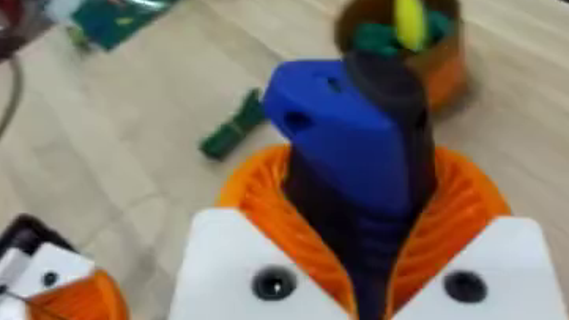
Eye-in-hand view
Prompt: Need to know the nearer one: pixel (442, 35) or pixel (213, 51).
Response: pixel (442, 35)

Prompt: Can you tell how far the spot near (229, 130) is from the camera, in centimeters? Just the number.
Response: 68.5

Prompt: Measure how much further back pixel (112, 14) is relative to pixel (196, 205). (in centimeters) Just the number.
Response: 29.8

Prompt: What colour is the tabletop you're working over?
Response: It's a light, pale wood colour.

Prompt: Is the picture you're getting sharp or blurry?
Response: Somewhat blurry

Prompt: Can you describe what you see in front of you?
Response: I see a light wooden surface, with a blue and black object between the orange and white parts of a gripper. Behind it are a small dark green item and an orange-brown container with green and yellow things in it. Part of another orange and white device shows at the lower left.

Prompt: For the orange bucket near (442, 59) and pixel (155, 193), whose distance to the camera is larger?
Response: pixel (155, 193)

